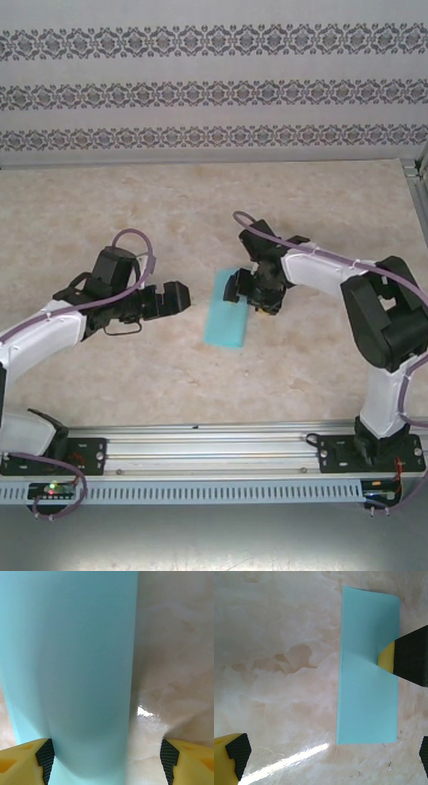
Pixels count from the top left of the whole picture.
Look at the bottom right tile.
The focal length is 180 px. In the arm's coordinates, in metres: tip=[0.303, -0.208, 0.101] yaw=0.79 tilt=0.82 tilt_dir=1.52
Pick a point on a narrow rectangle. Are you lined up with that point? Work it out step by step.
Narrow rectangle: at (368, 669)
Where the gripper would land, going straight down: (276, 719)
Gap right in the image ≈ 0.123 m
Gap up in the image ≈ 0.055 m
Image right, in the arm's axes = (cos(yaw), sin(yaw)) = (cos(0.79), sin(0.79)) = (0.704, 0.710)
Image up, in the arm's axes = (-sin(yaw), cos(yaw)) = (-0.710, 0.704)
Move = gap right × image right + gap up × image up = 0.123 × (0.704, 0.710) + 0.055 × (-0.710, 0.704) = (0.048, 0.126) m
Target = tip + move = (0.303, -0.208) + (0.048, 0.126) = (0.351, -0.082) m
Length of the move = √(0.048² + 0.126²) = 0.135 m
Lined up (within 0.02 m)? 0.135 ≥ 0.02, so no
